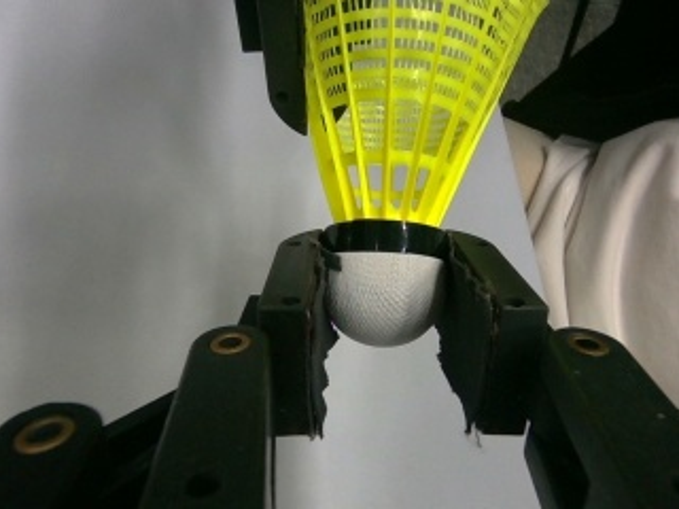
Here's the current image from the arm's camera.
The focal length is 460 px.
the spot at pixel (643, 395) further from lens than the spot at pixel (291, 145)
1: No
2: Yes
1
Measure the straight-line distance from the spot at pixel (134, 234) to the spot at pixel (315, 37).
1: 135mm
2: 69mm
1
I'd like the distance from the camera to the spot at pixel (262, 276).
1: 124mm
2: 51mm
3: 193mm
4: 79mm
3
Looking at this photo, what's the depth of the spot at pixel (639, 115)?
1: 140mm
2: 295mm
2
